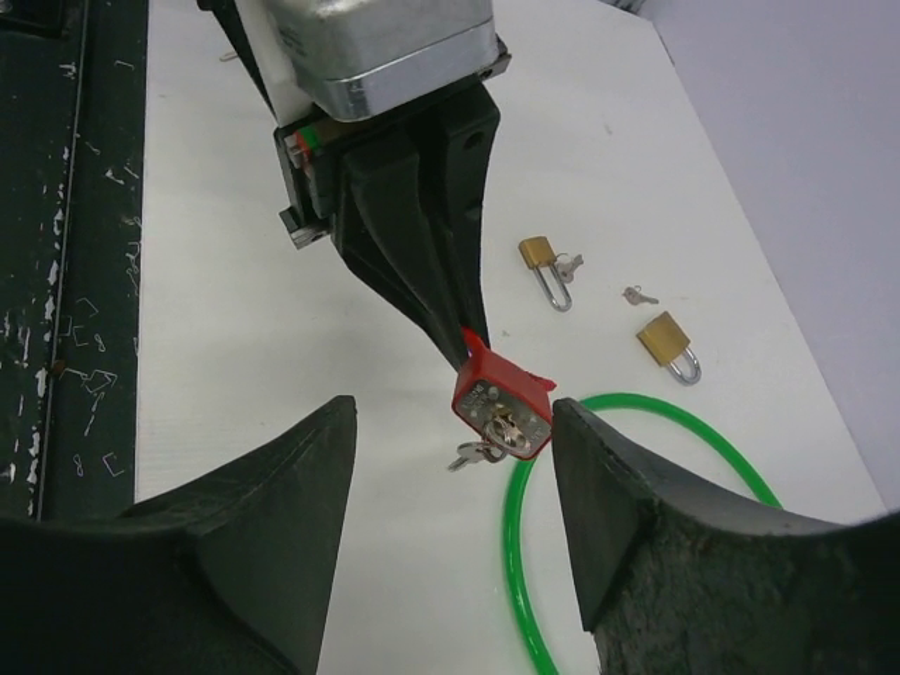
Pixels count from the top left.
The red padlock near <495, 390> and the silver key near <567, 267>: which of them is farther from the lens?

silver key

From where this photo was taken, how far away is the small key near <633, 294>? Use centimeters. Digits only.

54.8

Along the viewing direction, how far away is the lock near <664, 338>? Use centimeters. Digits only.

52.0

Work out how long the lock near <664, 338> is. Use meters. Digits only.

0.073

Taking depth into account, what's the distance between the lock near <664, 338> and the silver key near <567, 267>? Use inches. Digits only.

4.5

